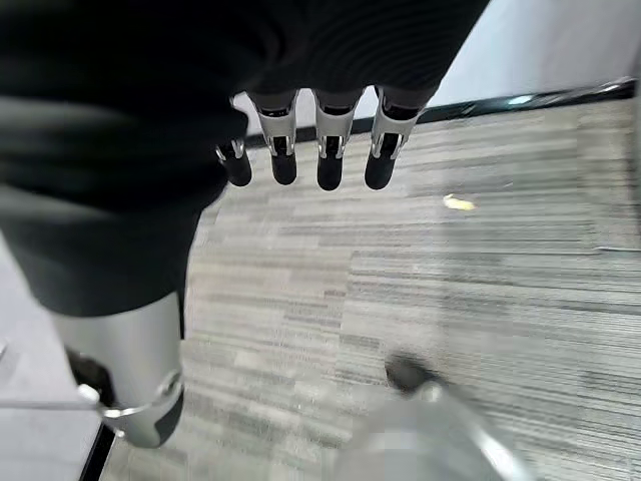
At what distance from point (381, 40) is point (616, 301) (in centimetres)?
75.8

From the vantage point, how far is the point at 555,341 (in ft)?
1.942

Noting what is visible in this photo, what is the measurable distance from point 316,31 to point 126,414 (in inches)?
4.14

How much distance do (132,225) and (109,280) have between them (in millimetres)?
12

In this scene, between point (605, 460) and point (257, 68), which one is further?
point (605, 460)

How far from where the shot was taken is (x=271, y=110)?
130mm

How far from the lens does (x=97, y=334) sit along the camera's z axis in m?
0.067

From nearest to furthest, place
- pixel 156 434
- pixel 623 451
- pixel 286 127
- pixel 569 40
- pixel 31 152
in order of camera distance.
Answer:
pixel 31 152 → pixel 156 434 → pixel 286 127 → pixel 623 451 → pixel 569 40

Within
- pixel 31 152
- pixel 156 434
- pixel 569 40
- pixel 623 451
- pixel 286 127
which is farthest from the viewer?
pixel 569 40

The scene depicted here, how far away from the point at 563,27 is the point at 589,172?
0.995ft

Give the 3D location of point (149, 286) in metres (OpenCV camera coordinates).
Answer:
(-0.033, 0.007, 0.067)

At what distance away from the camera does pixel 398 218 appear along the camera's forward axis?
2.704ft

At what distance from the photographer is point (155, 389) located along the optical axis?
3.23 inches

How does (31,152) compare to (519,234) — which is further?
(519,234)

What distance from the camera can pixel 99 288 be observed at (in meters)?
0.062

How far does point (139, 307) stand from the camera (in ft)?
0.223

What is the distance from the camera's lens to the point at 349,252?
0.846 meters

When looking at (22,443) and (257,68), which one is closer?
(257,68)

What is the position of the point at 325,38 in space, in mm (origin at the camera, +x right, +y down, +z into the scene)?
(5, -51, 75)

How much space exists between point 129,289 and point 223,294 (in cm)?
92.6

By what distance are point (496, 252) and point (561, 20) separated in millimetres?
479

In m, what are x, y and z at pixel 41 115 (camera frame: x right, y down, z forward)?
(-0.038, -0.020, 0.046)

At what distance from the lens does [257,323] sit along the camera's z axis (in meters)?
0.869
